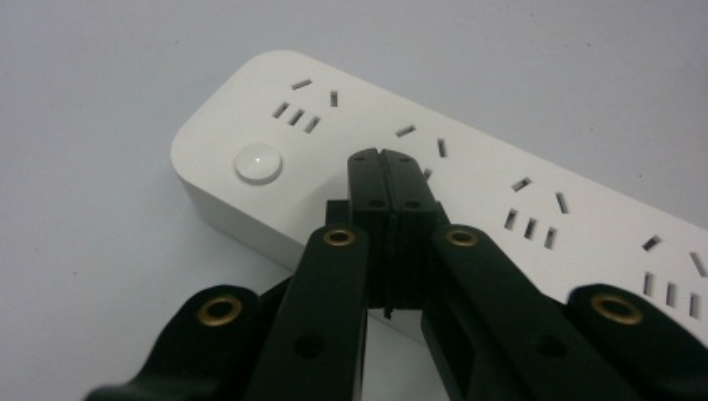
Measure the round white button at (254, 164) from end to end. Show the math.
Physical size: about 1.5 cm
Opposite edges: (234, 164), (281, 164)
Size in the image = 281 - 234 = 47 px
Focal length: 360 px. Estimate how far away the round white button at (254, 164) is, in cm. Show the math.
Distance from the camera = focal length * physical size / size in the image = 360 * 1.5 / 47 = 11.5 cm
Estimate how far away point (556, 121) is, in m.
0.176
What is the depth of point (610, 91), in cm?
18.9
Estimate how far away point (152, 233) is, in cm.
13.7
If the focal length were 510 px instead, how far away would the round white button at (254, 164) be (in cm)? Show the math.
Distance from the camera = focal length * physical size / size in the image = 510 * 1.5 / 47 = 16.3 cm
